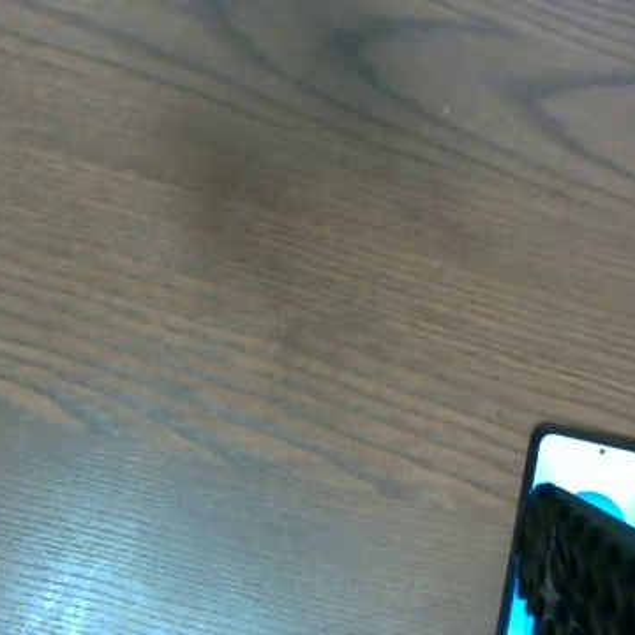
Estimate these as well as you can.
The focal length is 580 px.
Input: How far does the hand have to reach forward to get level with the phone seen at (604,466)?
a: 12.7 cm
b: 17.8 cm
Output: b
Input: Is the gripper currently to the right of the phone seen at (604,466), so that it must move left?
a: No
b: Yes
Output: a
